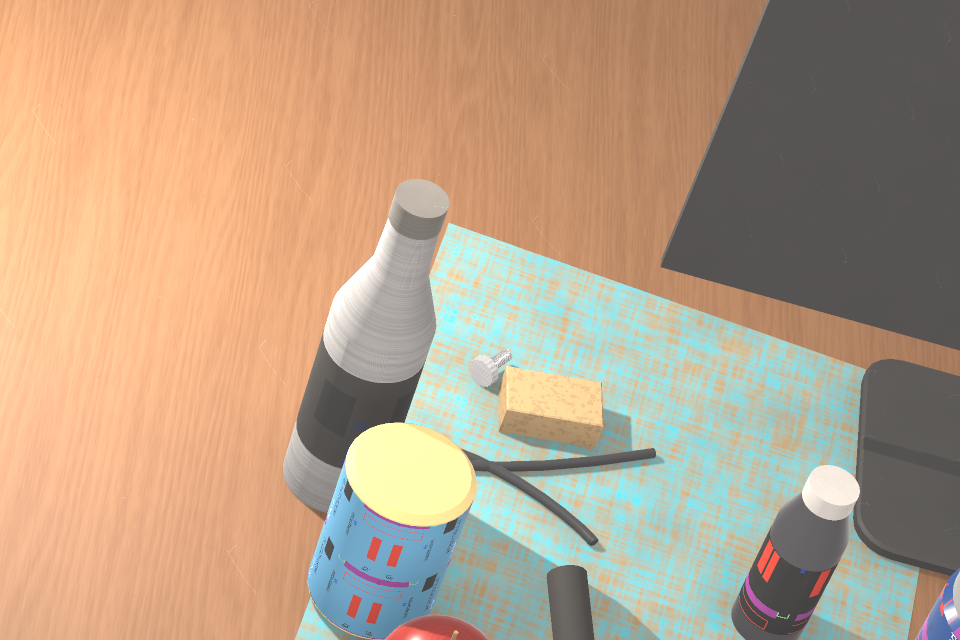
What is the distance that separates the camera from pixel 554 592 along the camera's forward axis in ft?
5.379

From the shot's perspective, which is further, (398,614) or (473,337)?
(473,337)

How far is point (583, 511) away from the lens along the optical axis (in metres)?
1.847

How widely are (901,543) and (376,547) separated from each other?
1.222 ft

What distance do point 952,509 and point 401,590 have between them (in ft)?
1.303

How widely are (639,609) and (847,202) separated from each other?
0.267 metres

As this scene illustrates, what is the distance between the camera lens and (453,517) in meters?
1.673

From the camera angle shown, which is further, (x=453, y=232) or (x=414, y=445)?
(x=453, y=232)

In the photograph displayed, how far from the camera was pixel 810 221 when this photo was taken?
1.809 metres

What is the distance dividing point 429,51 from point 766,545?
0.502 meters

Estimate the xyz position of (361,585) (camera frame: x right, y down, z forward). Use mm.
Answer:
(-66, 147, 1704)

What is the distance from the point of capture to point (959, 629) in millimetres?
1693

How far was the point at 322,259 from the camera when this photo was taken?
1.942m

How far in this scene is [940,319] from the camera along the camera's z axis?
72.77 inches

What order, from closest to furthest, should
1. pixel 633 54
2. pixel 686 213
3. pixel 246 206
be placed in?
pixel 686 213
pixel 246 206
pixel 633 54

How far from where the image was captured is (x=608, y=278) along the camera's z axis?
199.5cm

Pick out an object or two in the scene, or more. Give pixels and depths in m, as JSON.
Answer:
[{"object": "box", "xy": [550, 407], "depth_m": 1.870}]

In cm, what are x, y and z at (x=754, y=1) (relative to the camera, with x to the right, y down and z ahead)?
(20.0, -23.2, 223.8)
